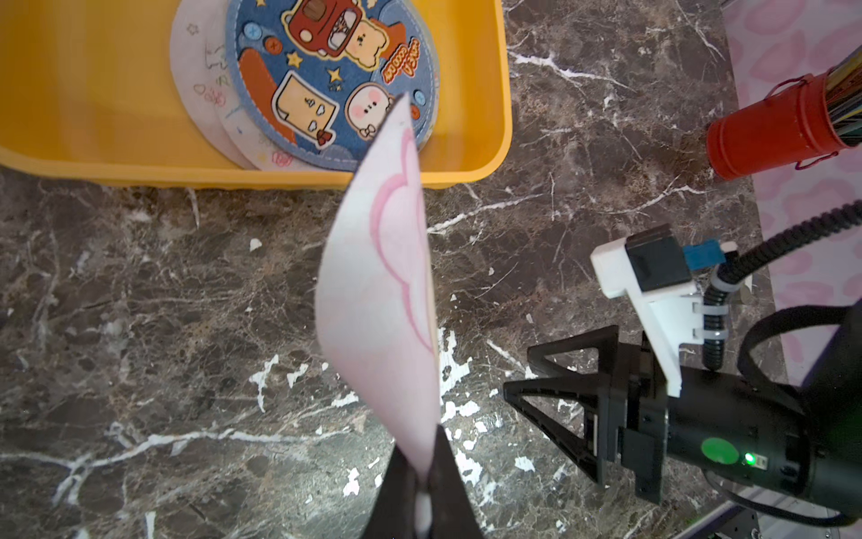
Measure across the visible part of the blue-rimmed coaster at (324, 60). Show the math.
True span ≈ 18.1 cm
Opposite edges: (235, 85), (438, 85)
Apparent span = 438 - 235 = 203 px
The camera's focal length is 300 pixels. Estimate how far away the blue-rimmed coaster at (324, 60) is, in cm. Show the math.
Distance from the camera = focal length · true span / apparent span = 300 · 18.1 / 203 = 26.7 cm
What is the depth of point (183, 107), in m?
0.24
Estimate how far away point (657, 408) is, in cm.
16.7
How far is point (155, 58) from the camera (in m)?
0.24
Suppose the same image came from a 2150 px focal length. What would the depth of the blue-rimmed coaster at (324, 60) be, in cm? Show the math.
Distance from the camera = focal length · true span / apparent span = 2150 · 18.1 / 203 = 191.7 cm
